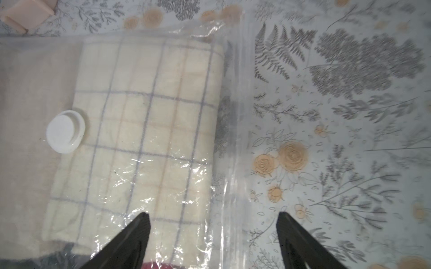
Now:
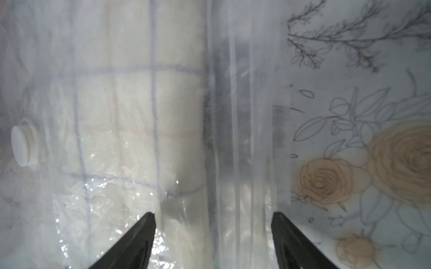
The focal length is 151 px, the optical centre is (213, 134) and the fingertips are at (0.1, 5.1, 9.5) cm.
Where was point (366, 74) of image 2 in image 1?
[277, 123]
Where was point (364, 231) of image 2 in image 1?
[277, 185]
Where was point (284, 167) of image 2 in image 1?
[249, 158]
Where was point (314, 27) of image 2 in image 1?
[261, 103]
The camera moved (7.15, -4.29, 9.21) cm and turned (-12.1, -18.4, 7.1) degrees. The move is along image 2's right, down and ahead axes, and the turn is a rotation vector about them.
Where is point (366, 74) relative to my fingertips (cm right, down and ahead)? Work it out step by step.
Match in image 1: (277, 123)
Lens distortion: small
With the camera's turn undone = (277, 123) rotated by (12.1, 18.4, -7.1) degrees = (347, 69)
Disparity in x = 347 − 366 = -19 px
Pixels from centre = 347 − 213 = 134 px
Depth = (focal length × move right − pixels from centre × move ahead) ÷ disparity = (151 × 7.15 − 134 × 9.21) ÷ (-19) = (1079.65 − 1234.14) ÷ (-19) = -154.49 ÷ (-19) = 8.1 cm
Right of the camera ≈ 8.2 cm
Down from the camera ≈ -3.0 cm
From the fingertips = (right, down, depth) − fingertips = (8.2, -3.0, 8.1) − (0.1, 5.1, 9.5) = (8.1, -8.1, -1.4) cm
If I closed now, would that point be between the fingertips? no
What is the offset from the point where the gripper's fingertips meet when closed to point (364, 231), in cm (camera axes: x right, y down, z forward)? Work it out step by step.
Match in image 1: (277, 185)
Lens distortion: small
With the camera's turn undone = (277, 185) rotated by (12.1, 18.4, -7.1) degrees = (346, 146)
Disparity in y = 146 − 231 = -85 px
Pixels from centre = 146 − 134 = 12 px
Depth = (focal length × move down − pixels from centre × move ahead) ÷ disparity = (151 × (-4.29) − 12 × 9.21) ÷ (-85) = (-647.79 − 110.52) ÷ (-85) = -758.31 ÷ (-85) = 8.9 cm
Right of the camera ≈ 9.0 cm
Down from the camera ≈ 5.4 cm
From the fingertips = (right, down, depth) − fingertips = (9.0, 5.4, 8.9) − (0.1, 5.1, 9.5) = (8.9, 0.3, -0.6) cm
If I closed now, would that point be between the fingertips? no
